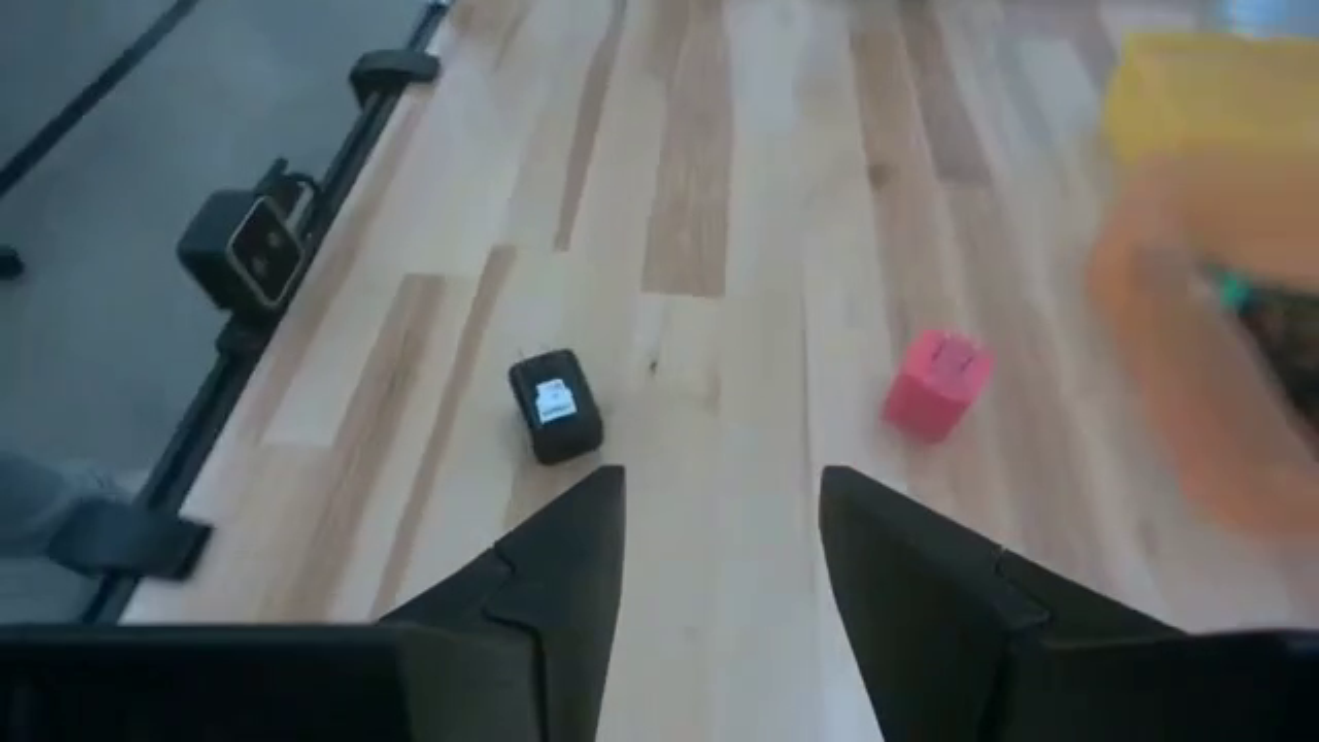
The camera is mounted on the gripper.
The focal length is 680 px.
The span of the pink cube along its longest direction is 5 cm.
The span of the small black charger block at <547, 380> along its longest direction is 5 cm.
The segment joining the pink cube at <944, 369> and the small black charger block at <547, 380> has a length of 17 cm.
